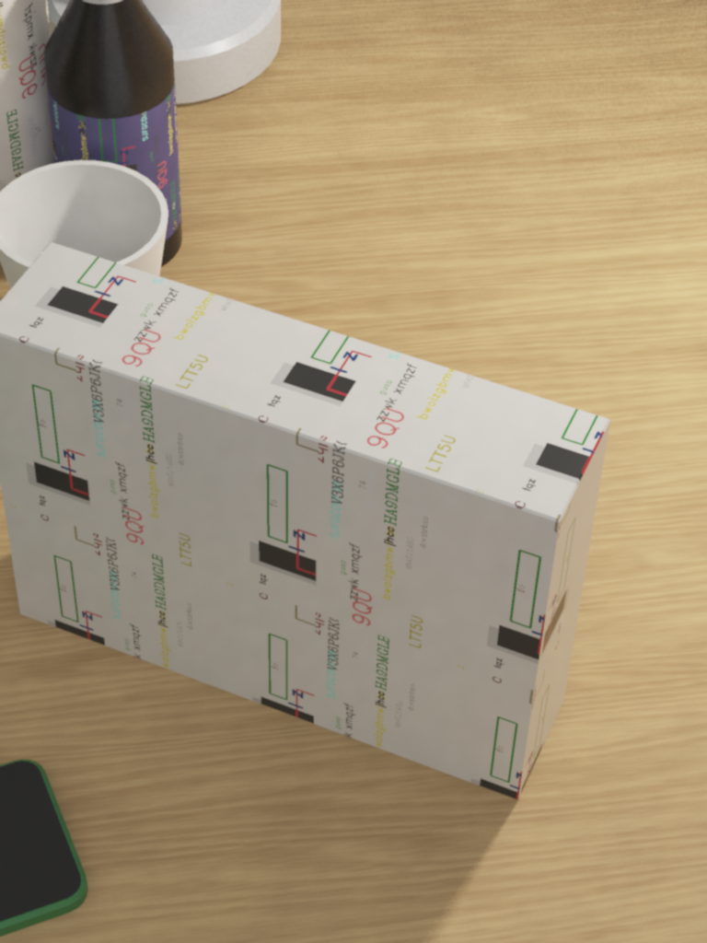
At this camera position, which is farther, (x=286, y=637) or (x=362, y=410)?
(x=286, y=637)

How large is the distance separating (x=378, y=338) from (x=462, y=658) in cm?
26.1

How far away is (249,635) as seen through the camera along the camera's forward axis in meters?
0.770

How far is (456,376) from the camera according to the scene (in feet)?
2.293

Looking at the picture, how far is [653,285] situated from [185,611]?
32.8 centimetres

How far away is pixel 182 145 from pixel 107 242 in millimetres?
130

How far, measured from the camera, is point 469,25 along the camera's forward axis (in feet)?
3.701

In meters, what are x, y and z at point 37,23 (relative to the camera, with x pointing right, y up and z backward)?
(-0.143, 0.203, -0.906)

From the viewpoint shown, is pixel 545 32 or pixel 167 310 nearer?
pixel 167 310

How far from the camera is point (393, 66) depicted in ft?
3.606

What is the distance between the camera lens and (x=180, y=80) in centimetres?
105.4

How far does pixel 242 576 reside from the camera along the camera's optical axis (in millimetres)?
745

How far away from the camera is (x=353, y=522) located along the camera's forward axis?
0.697 metres

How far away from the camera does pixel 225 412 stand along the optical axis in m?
0.686

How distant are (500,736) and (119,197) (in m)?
0.326

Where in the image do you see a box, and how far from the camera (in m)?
[295, 513], 0.707 m

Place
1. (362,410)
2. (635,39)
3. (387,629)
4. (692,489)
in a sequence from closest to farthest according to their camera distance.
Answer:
(362,410) → (387,629) → (692,489) → (635,39)

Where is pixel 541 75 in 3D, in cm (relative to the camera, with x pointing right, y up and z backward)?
(10.3, 21.7, -109.7)
